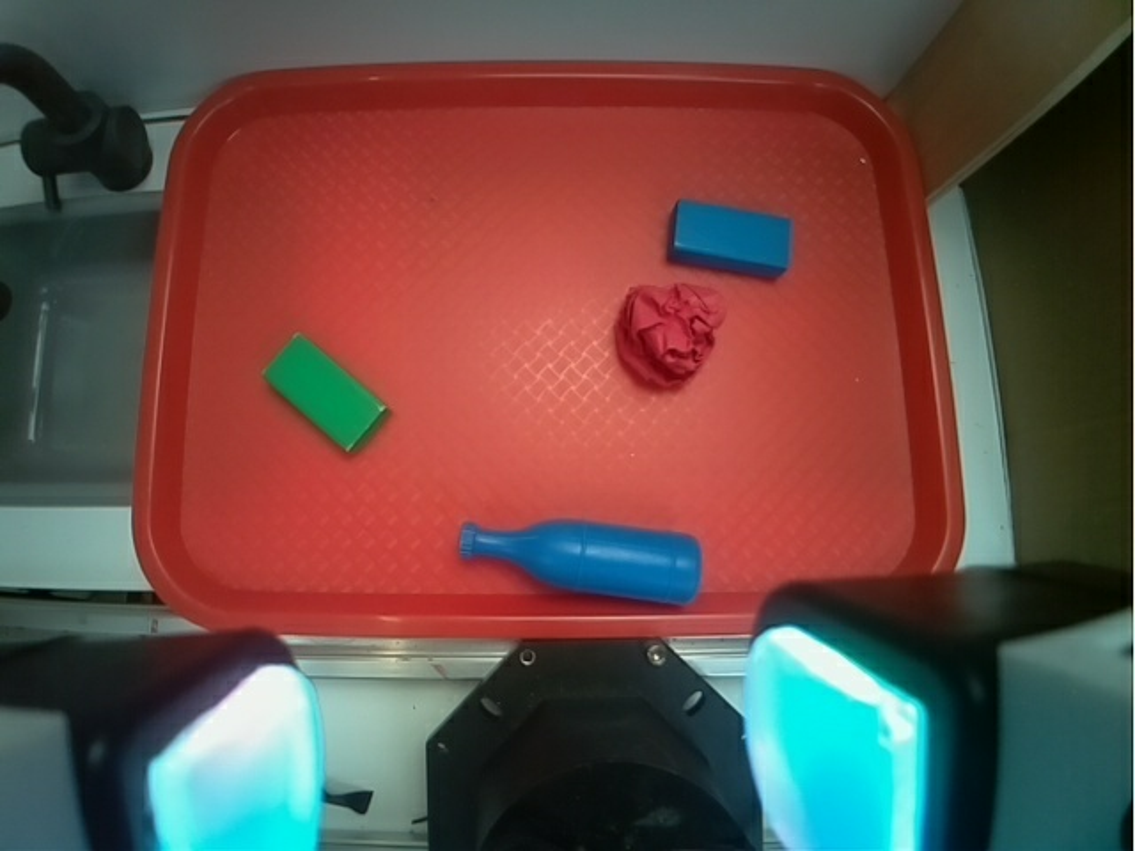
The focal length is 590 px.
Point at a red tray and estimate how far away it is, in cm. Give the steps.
Location: (552, 98)
Endpoints: (148, 351), (944, 351)
Size in pixels = 944 - 148 = 796 px
Real size: about 40.3 cm
Distance = focal length * real size / size in pixels = 590 * 40.3 / 796 = 29.9 cm
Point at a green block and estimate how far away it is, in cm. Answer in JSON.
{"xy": [325, 392], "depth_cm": 28.3}
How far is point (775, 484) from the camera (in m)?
0.288
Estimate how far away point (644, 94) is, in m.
0.307
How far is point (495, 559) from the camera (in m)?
0.283
